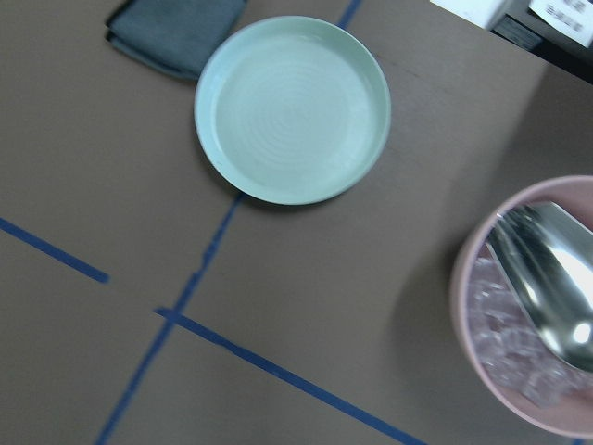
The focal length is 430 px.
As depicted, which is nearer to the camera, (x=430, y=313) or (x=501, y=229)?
(x=501, y=229)

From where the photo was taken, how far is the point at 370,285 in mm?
414

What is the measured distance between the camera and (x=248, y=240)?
0.416 metres

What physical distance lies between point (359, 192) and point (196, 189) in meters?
0.159

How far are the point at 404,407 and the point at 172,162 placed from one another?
1.062 ft

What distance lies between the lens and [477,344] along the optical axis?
365 millimetres

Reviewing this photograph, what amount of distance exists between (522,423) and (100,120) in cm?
50.2

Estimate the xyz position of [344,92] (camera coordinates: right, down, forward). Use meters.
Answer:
(0.046, -0.128, 0.427)

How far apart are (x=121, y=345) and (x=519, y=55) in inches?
19.20

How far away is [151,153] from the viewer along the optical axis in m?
0.422

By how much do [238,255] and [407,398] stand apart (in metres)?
0.210

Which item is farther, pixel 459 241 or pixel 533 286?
pixel 459 241

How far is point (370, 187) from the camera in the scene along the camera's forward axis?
0.423 metres

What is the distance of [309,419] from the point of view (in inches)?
15.83

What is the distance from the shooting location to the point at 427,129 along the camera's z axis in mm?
429

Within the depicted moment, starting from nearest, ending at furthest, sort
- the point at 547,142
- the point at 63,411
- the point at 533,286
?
the point at 533,286, the point at 63,411, the point at 547,142

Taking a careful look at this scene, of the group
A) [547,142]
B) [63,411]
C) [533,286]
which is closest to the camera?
[533,286]

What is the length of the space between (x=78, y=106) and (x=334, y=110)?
25.4 centimetres

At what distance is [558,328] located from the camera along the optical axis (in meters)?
0.337

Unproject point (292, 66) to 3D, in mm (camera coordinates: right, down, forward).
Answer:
(-5, -155, 428)

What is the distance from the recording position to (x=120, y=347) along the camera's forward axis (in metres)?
0.404

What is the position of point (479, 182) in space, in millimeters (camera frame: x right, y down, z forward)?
(180, -39, 425)

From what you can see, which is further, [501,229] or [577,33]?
[577,33]
